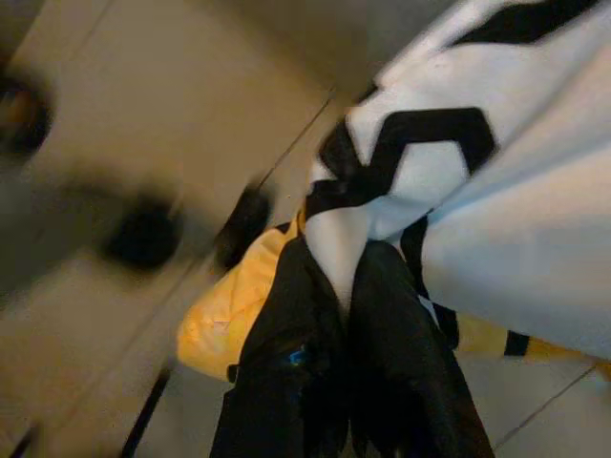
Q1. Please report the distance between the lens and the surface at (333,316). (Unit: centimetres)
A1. Roughly 6.6 cm.

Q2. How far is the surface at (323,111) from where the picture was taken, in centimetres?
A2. Approximately 65.3 cm.

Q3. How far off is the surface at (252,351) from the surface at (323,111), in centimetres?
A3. Looks like 62.9 cm.

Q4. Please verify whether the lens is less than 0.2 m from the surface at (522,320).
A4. Yes.

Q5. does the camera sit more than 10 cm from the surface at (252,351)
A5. No.

